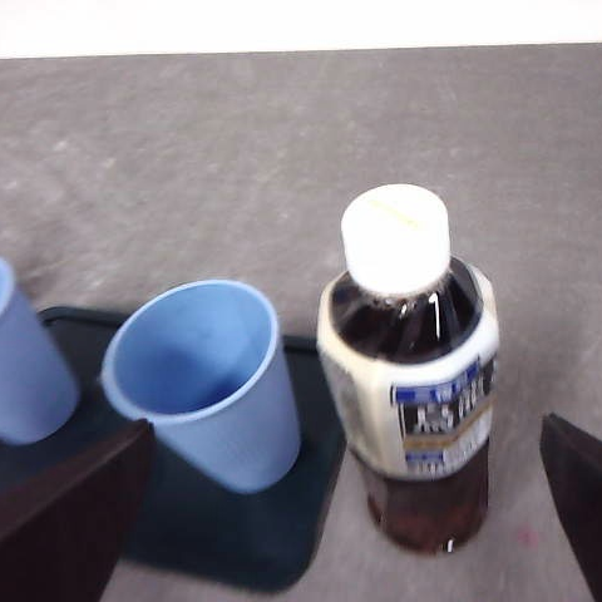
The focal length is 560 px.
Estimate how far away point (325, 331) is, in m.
0.185
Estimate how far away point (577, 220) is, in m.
0.434
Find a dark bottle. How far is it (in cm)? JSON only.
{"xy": [413, 375], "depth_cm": 17.1}
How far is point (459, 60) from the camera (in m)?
0.609
